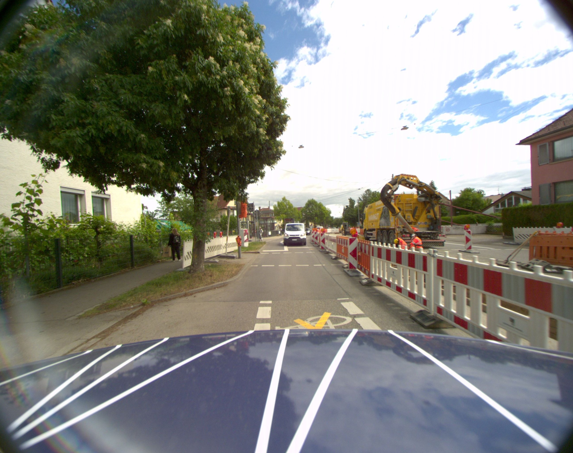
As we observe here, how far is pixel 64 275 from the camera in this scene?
5464mm

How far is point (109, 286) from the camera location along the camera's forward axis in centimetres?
598

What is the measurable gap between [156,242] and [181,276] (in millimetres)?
6250

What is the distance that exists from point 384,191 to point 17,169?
50.7 feet

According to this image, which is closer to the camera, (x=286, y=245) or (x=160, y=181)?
(x=160, y=181)

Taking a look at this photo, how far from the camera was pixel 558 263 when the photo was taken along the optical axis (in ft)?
19.9

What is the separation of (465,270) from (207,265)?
9.60 meters

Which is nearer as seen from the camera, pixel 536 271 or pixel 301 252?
pixel 536 271

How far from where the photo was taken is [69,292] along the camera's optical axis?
214 inches

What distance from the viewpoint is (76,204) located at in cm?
907

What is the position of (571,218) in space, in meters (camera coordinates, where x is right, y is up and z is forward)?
(16.33, 0.60, 11.56)

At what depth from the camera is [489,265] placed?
27.3 feet

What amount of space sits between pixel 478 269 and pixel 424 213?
25.2 ft

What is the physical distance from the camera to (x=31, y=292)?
188 inches

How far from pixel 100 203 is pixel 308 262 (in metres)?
11.1

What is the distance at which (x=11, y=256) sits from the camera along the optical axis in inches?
260

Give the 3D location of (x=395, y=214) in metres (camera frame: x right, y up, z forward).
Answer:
(6.08, 0.80, 11.35)

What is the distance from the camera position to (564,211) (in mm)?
11919

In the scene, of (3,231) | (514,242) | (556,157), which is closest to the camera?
(3,231)

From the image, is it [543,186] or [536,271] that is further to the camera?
[543,186]

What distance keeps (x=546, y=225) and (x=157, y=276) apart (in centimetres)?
2191

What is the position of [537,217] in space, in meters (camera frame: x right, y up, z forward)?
(16.64, 0.77, 13.38)

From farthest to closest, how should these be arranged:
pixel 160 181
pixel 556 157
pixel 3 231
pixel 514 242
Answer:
pixel 556 157 > pixel 514 242 > pixel 3 231 > pixel 160 181
